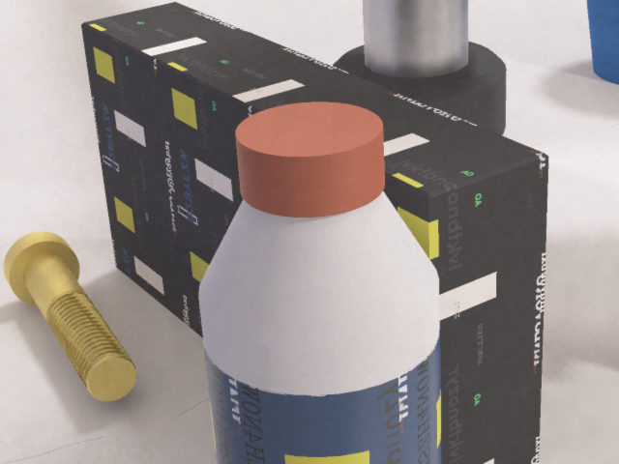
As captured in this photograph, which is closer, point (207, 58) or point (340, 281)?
point (340, 281)

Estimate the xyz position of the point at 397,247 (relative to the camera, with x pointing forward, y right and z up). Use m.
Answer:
(0.250, 0.018, -0.003)

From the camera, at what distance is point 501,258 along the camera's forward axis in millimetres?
292

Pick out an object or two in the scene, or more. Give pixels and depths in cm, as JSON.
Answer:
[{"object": "bottle", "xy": [320, 303], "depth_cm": 24.1}]

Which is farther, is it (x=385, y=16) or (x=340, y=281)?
(x=385, y=16)

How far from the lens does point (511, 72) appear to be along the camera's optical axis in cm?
62.1

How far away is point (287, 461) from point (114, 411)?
126 mm

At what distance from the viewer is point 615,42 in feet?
1.920

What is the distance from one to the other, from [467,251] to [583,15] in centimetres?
45.2

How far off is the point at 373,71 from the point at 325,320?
11.81 inches

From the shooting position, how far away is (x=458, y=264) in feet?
0.932

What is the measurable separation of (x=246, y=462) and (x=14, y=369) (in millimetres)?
154

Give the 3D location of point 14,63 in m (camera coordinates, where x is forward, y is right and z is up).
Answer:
(0.682, -0.165, 0.094)

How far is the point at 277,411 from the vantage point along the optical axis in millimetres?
250

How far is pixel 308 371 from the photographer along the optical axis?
24.4 cm

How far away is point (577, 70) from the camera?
61.9 cm

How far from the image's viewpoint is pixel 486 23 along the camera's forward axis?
698mm

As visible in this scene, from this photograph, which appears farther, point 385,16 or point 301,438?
point 385,16
